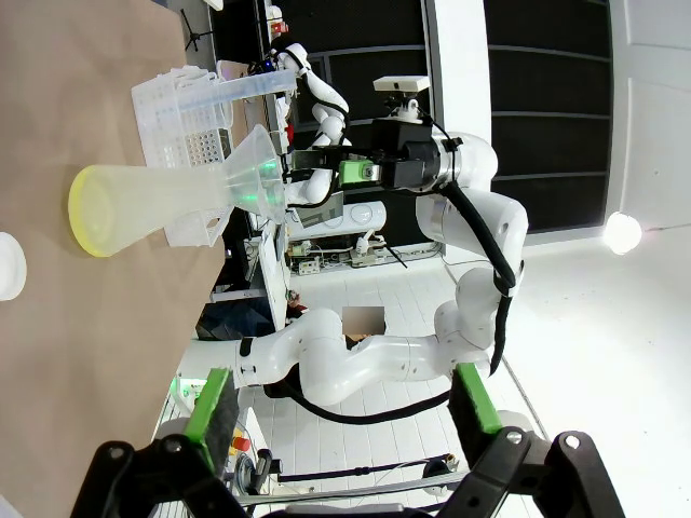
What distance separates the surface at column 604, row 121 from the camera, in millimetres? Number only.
3974
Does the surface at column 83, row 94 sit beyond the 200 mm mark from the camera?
Yes
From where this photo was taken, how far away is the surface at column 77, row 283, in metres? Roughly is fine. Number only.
0.34
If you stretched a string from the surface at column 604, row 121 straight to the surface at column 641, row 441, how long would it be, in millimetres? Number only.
3858
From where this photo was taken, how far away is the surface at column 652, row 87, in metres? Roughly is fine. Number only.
3.06
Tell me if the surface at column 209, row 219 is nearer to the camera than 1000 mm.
Yes
